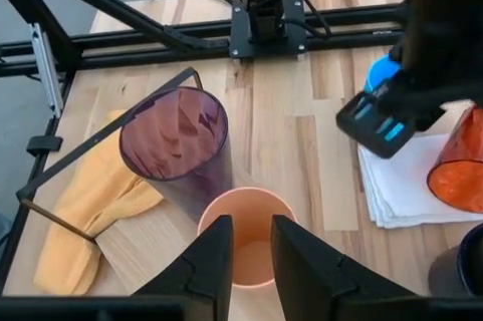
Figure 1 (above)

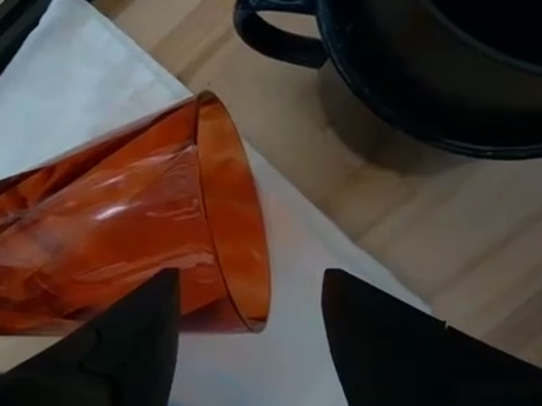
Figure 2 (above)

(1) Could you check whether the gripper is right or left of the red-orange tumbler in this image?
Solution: right
